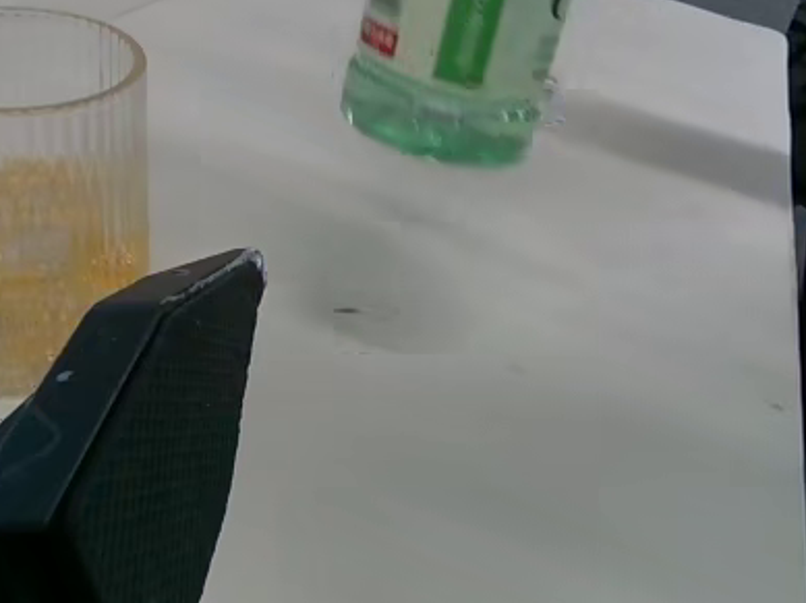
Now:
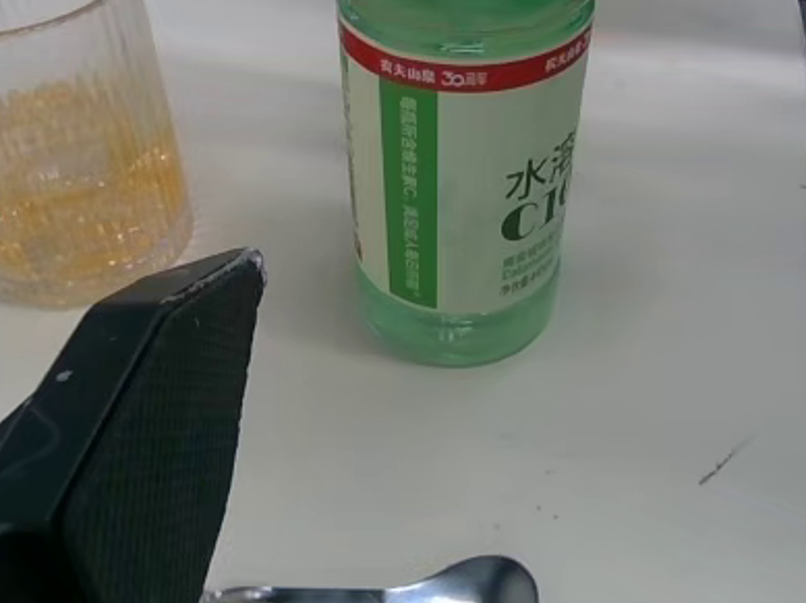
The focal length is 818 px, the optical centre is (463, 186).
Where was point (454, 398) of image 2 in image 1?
[370, 571]
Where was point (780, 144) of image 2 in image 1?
[753, 354]
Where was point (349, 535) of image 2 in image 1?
out of view
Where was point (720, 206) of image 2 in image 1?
[683, 409]
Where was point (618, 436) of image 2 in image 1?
out of view
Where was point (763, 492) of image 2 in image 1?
out of view
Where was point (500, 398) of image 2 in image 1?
[418, 581]
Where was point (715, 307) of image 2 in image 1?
[662, 519]
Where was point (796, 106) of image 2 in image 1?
[775, 318]
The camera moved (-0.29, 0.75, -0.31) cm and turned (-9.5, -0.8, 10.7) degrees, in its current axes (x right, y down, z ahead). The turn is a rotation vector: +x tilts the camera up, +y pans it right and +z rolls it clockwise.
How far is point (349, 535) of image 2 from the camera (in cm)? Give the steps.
Match in image 1: out of view, so can't triangulate
Estimated depth ≈ 19.5 cm
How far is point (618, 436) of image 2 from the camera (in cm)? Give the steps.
Match in image 1: out of view, so can't triangulate
Estimated depth ≈ 21.7 cm
